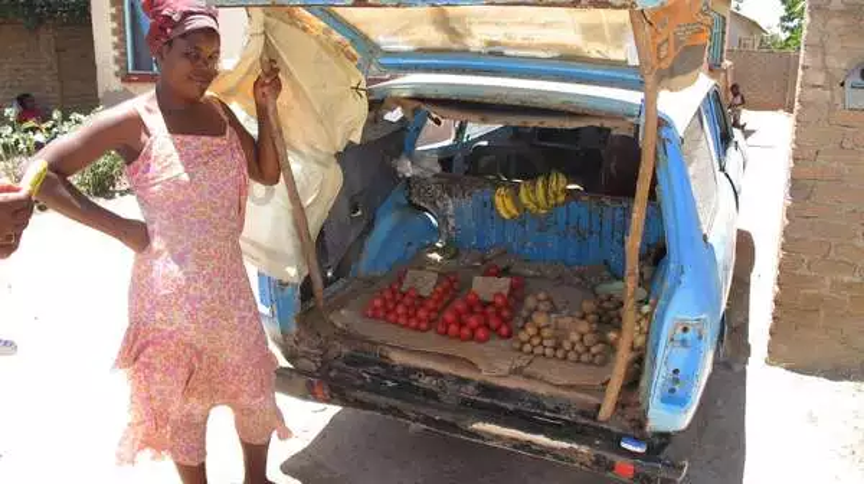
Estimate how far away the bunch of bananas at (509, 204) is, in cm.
450.0
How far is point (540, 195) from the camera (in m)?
4.410
